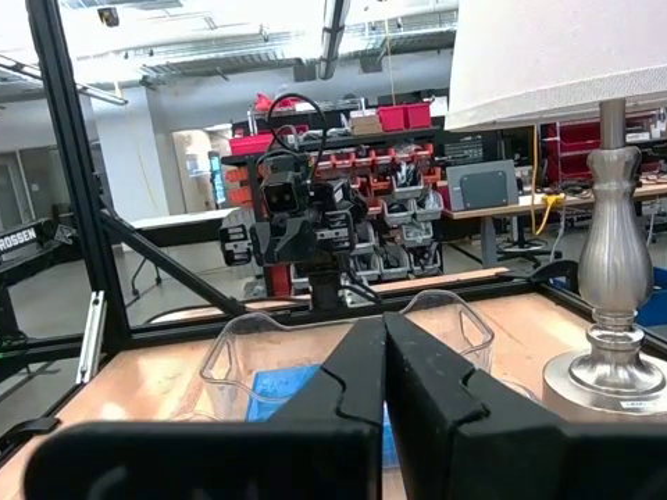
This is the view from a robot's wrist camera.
- far object the spot at pixel (391,139) vs the spot at pixel (179,24): the spot at pixel (179,24)
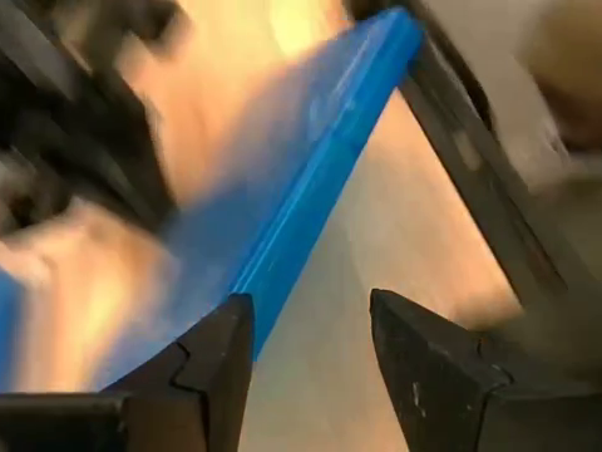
- far object the spot at pixel (217,126) vs the spot at pixel (104,73): the spot at pixel (217,126)
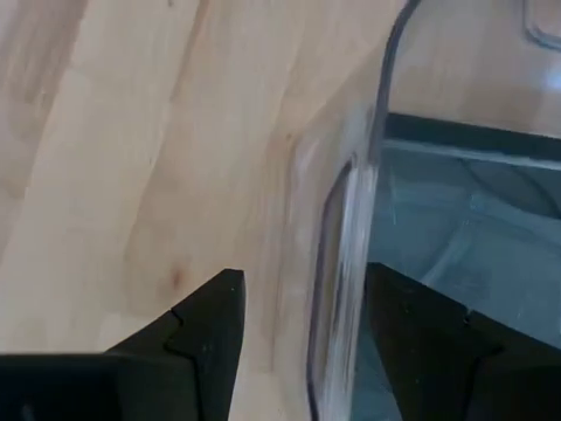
- far object the spot at pixel (271,36) vs the spot at pixel (482,80): the spot at pixel (482,80)
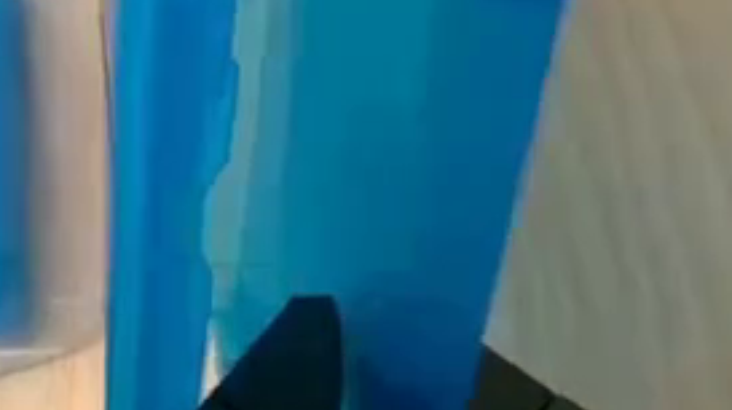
- far object the spot at pixel (20,215) vs the spot at pixel (540,296): the spot at pixel (20,215)
